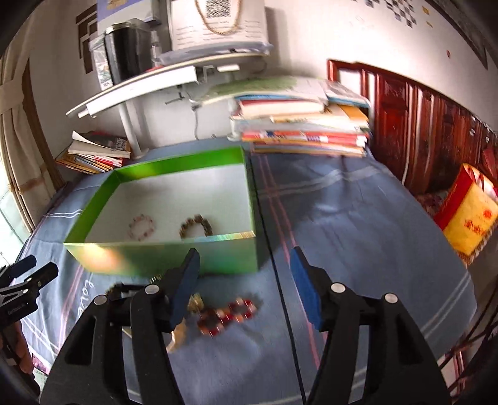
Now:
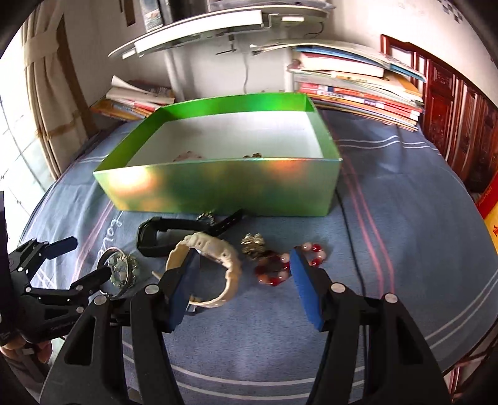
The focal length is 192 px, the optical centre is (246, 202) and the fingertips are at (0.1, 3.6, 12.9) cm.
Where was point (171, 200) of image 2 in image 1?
[128, 268]
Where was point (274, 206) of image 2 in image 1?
[208, 270]
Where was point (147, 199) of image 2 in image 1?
[109, 267]
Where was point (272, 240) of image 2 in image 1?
[210, 299]
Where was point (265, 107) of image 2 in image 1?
[207, 164]
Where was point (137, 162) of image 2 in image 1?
[98, 228]
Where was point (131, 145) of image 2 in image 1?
[93, 211]
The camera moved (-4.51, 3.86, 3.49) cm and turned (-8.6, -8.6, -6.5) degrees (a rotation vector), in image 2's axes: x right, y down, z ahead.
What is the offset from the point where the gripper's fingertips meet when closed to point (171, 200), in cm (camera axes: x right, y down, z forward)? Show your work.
In image 1: (128, 268)
Lens distortion: too large to triangulate
Estimated depth ≈ 20.1 cm
Right of the camera ≈ -8.3 cm
Down from the camera ≈ -0.2 cm
Offset = (right, down, depth) - fingertips = (-8.3, -0.2, 20.1) - (0.1, 3.6, 12.9) = (-8.4, -3.8, 7.2) cm
If I closed now, would that point be between the fingertips? no
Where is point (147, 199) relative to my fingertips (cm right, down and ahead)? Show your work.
In image 1: (109, 267)
Lens distortion: too large to triangulate
Estimated depth ≈ 20.4 cm
Right of the camera ≈ -11.6 cm
Down from the camera ≈ -0.4 cm
Offset = (right, down, depth) - fingertips = (-11.6, -0.4, 20.4) - (0.1, 3.6, 12.9) = (-11.7, -4.0, 7.5) cm
If I closed now, would that point be between the fingertips? no
